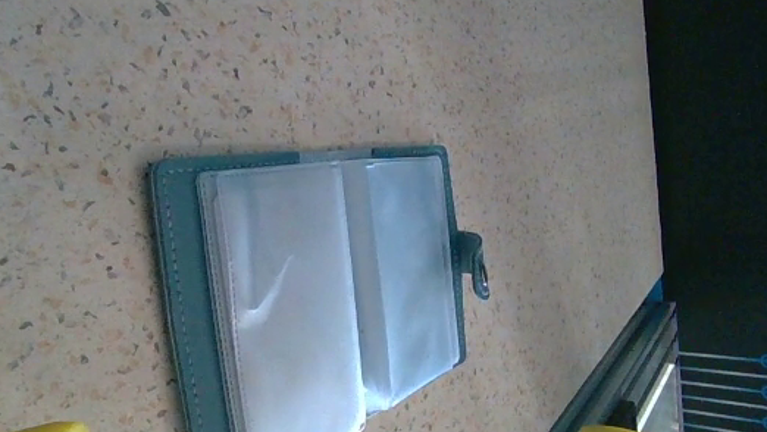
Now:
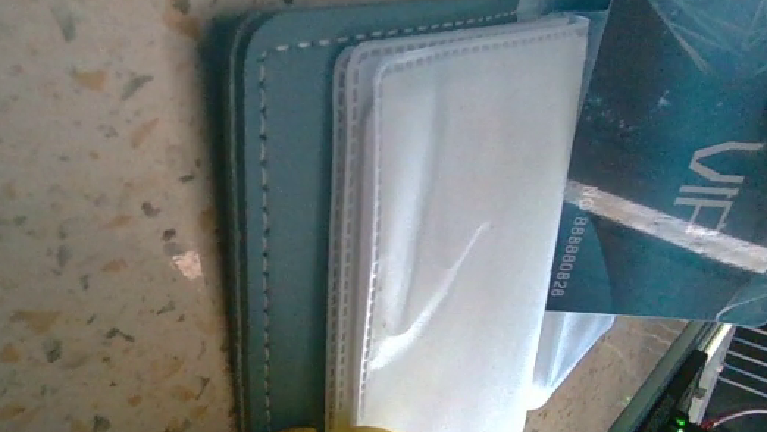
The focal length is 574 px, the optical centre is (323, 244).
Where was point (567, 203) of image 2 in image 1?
[352, 250]
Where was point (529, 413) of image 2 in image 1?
[411, 422]
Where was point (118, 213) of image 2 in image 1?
[85, 257]
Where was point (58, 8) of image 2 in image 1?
[57, 179]
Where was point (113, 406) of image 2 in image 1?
[90, 351]
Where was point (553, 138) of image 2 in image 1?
[321, 213]
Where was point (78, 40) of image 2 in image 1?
[65, 190]
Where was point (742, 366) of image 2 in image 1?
[700, 421]
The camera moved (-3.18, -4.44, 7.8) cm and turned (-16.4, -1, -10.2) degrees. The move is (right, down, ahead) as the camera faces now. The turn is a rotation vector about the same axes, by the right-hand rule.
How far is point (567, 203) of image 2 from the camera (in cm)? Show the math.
Same point in image 1: (352, 250)
Lens distortion: small
Without the rotation = (352, 250) rotated by (16.4, 1, 10.2) degrees = (377, 89)
Disparity in x = 377 − 567 = -190 px
Pixels from centre = 377 − 323 = 54 px
Depth = (focal length × move right − pixels from centre × move ahead) / disparity = (574 × (-3.18) − 54 × 7.8) / (-190) = (-1825.32 − 421.2) / (-190) = -2246.52 / (-190) = 11.8 cm
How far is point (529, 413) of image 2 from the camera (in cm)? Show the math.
Same point in image 1: (411, 422)
Lens distortion: small
Without the rotation = (411, 422) rotated by (16.4, 1, 10.2) degrees = (400, 266)
Disparity in y = 266 − 413 = -147 px
Pixels from centre = 266 − 244 = 22 px
Depth = (focal length × move down − pixels from centre × move ahead) / disparity = (574 × (-4.44) − 22 × 7.8) / (-147) = (-2548.56 − 171.6) / (-147) = -2720.16 / (-147) = 18.5 cm
